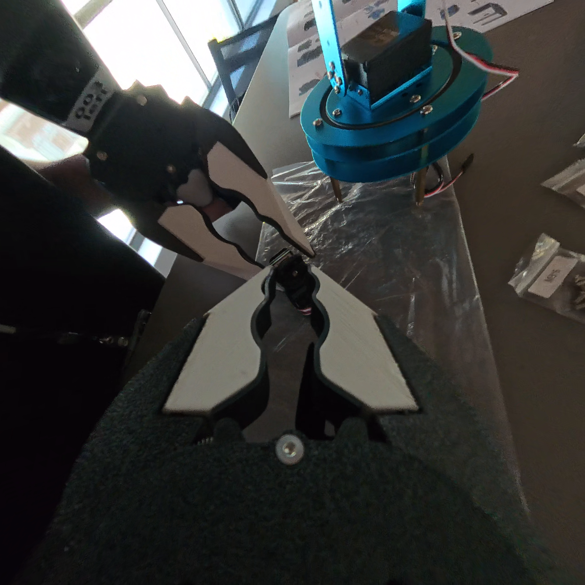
Query: Work out how far the spot at (x=238, y=139) is from the camera's viewpoint. (Unit: centimeters) Digits only.
Result: 16.8
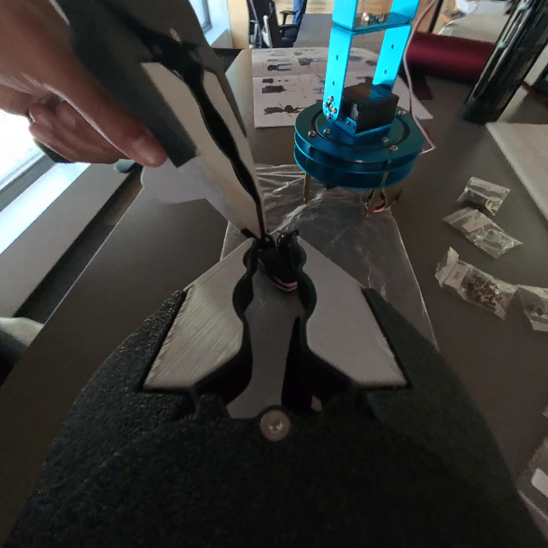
Query: Work out how far the spot at (x=165, y=259) is from the camera's viewpoint. (Unit: centimeters) Digits only.
Result: 24.0
